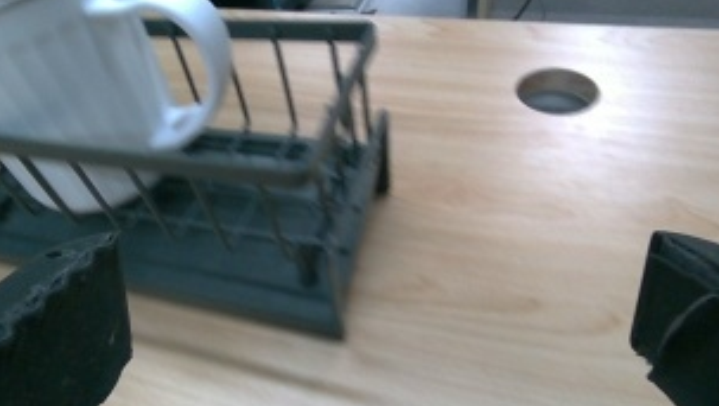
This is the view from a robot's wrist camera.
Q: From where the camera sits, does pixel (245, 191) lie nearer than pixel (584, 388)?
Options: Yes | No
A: No
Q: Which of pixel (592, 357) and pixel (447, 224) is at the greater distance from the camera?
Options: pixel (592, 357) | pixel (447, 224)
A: pixel (447, 224)
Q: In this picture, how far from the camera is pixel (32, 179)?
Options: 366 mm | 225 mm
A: 225 mm
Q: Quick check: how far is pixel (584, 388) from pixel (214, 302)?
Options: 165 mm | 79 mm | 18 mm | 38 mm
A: 165 mm
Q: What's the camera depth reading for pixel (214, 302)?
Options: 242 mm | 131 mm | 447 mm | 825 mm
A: 242 mm
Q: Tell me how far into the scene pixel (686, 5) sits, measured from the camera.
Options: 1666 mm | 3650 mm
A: 1666 mm
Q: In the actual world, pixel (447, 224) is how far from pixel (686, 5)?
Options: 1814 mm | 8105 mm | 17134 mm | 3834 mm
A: 1814 mm
